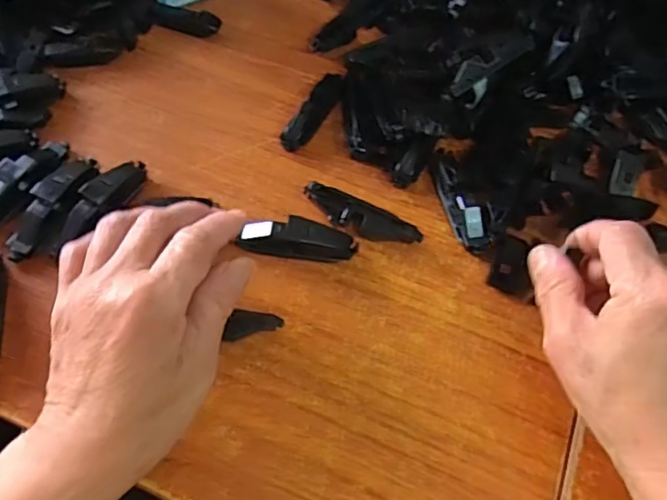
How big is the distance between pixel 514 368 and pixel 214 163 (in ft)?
0.775

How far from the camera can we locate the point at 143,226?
290 millimetres

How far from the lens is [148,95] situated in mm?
428

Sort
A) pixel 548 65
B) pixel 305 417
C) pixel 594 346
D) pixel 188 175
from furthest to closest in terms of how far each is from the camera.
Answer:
pixel 548 65, pixel 188 175, pixel 305 417, pixel 594 346

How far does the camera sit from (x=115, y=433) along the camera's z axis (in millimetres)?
252

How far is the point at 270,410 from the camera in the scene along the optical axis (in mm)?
324

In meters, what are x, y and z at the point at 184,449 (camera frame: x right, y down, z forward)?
(-0.080, 0.107, 0.309)

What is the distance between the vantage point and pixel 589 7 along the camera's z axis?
454mm

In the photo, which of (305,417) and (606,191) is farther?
(606,191)

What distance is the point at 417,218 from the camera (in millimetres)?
397

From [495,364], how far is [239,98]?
10.24 inches

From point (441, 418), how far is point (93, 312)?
19.6 cm

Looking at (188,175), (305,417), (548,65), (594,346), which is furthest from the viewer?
(548,65)

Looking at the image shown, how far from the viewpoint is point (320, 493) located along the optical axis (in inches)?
12.03

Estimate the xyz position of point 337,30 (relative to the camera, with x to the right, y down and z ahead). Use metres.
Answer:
(0.003, -0.174, 0.462)

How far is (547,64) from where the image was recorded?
1.460ft

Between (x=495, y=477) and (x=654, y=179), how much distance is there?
0.253 metres

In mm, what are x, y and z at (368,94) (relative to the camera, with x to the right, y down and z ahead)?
(25, -112, 421)

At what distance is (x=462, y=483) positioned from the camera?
1.037 ft

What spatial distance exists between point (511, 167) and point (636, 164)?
92 mm

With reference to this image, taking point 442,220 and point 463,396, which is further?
point 442,220

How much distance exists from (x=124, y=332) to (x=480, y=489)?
20.3 cm

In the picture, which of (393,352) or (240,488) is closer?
(240,488)
